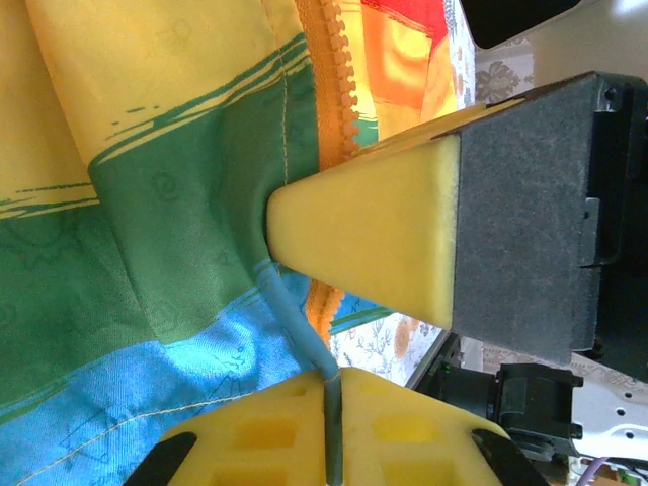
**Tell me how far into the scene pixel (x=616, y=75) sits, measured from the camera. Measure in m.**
It's about 0.084 metres away.

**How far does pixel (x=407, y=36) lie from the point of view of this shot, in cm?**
Depth: 28.5 centimetres.

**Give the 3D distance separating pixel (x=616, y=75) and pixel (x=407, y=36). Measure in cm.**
About 23.2 centimetres apart.

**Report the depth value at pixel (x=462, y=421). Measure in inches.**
Somewhere near 2.6 inches.

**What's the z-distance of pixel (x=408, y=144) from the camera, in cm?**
It's roughly 7.5 centimetres from the lens.

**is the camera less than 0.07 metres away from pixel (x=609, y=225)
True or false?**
false

